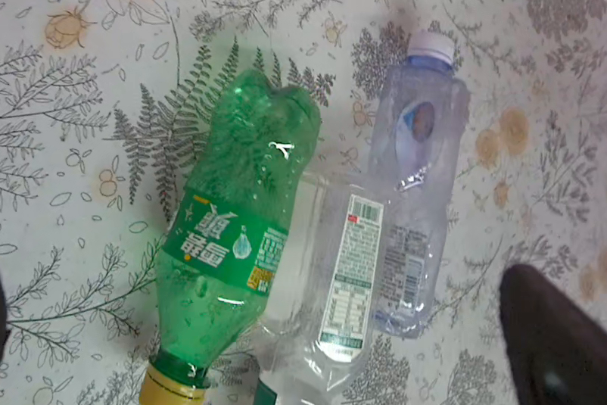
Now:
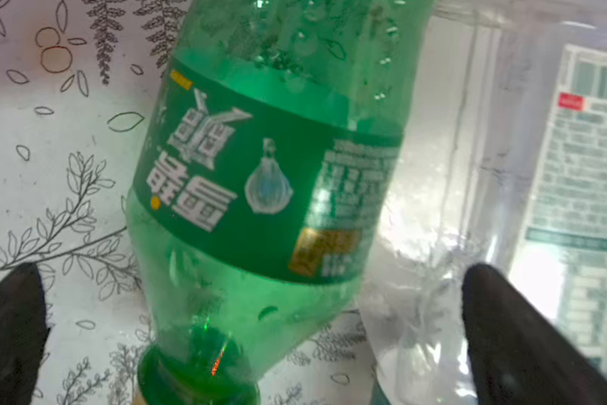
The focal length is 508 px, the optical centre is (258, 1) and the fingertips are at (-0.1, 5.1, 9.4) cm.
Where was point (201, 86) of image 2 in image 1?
[214, 202]
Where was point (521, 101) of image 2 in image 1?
[331, 227]
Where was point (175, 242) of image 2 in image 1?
[197, 275]
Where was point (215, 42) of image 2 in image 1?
[214, 182]
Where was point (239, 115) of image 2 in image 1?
[232, 215]
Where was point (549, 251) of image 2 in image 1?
[343, 286]
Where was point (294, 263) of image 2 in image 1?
[249, 282]
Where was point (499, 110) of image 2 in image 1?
[323, 232]
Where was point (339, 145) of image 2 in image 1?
[269, 230]
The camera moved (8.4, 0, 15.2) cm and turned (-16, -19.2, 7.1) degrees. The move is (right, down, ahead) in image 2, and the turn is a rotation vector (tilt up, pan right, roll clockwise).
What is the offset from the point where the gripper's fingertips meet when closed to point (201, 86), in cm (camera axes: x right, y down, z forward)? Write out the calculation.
Same point in image 1: (214, 202)
Lens distortion: small
With the camera's turn undone = (214, 202) rotated by (16, 19.2, -7.1) degrees = (401, 47)
Parallax in x = 401 - 201 = 200 px
Pixels from centre = 401 - 258 = 143 px
Depth = (focal length * move right - pixels from centre * move ahead) / parallax = (508 * 8.4 - 143 * 15.2) / 200 = (4267.2 - 2173.6) / 200 = 2093.6 / 200 = 10.5 cm
Right of the camera ≈ -1.2 cm
Down from the camera ≈ 1.6 cm
Offset = (right, down, depth) - fingertips = (-1.2, 1.6, 10.5) - (-0.1, 5.1, 9.4) = (-1.1, -3.5, 1.1) cm
Would closing now pinch that exact spot? no
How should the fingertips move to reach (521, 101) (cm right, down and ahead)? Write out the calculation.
Same point in image 1: (331, 227)
Lens distortion: small, but non-square pixels can throw off triangulation
Depth ≈ 11.6 cm
Right of the camera ≈ 6.0 cm
Down from the camera ≈ 2.1 cm
Offset = (right, down, depth) - fingertips = (6.0, 2.1, 11.6) - (-0.1, 5.1, 9.4) = (6.1, -3.0, 2.2) cm
Would closing now pinch that exact spot? no
